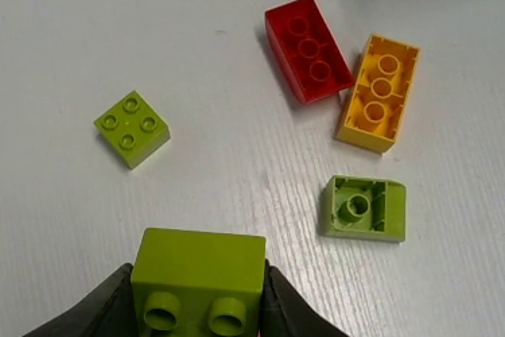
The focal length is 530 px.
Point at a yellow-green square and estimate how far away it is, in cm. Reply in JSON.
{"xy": [131, 130], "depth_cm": 30.7}
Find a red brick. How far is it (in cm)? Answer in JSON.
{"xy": [306, 49], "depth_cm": 32.2}
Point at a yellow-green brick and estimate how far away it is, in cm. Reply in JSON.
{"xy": [198, 285], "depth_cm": 12.5}
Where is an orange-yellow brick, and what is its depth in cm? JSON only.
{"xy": [380, 90], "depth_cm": 32.2}
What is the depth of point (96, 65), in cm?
33.6
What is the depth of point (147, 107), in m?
0.31
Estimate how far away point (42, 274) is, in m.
0.31
